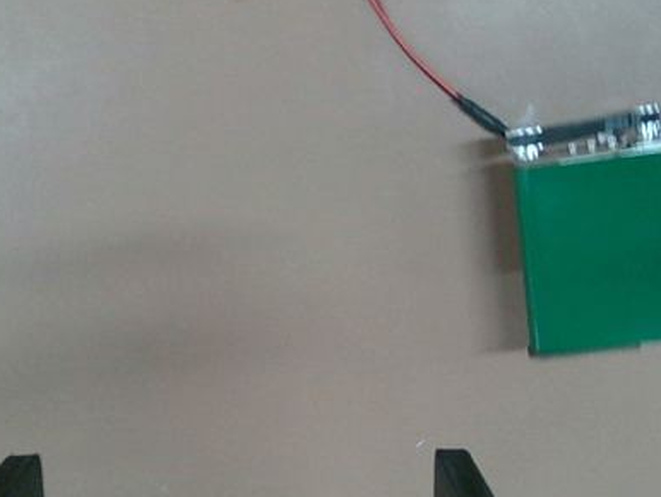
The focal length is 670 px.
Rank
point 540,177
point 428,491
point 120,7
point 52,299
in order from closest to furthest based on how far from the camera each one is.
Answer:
point 540,177 < point 120,7 < point 52,299 < point 428,491

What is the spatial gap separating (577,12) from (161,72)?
0.35m

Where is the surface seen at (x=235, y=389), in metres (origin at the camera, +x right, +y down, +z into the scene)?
(-0.089, 0.130, 0.616)

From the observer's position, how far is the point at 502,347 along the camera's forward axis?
0.60 meters

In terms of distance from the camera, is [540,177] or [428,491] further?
[428,491]

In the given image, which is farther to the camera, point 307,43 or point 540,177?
point 307,43

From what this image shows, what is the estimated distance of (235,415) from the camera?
622mm

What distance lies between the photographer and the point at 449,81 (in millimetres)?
552

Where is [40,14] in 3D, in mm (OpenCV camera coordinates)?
(-248, -200, 540)

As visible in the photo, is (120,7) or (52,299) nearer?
(120,7)

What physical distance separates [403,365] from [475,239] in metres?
0.13

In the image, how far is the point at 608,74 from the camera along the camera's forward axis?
1.805 ft

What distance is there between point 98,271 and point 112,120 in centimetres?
13.7

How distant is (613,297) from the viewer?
20.49 inches

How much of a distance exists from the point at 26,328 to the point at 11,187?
133 mm

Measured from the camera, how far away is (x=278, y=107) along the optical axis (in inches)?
21.96

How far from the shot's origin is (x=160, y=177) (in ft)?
1.88

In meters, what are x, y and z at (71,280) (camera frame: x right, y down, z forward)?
(-0.238, 0.029, 0.594)

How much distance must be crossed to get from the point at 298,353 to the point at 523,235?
22.4cm

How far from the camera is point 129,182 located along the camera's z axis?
57.3cm

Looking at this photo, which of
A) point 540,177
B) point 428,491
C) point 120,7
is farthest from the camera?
point 428,491

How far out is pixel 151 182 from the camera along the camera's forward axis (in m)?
0.57

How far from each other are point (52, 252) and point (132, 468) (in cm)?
22.2
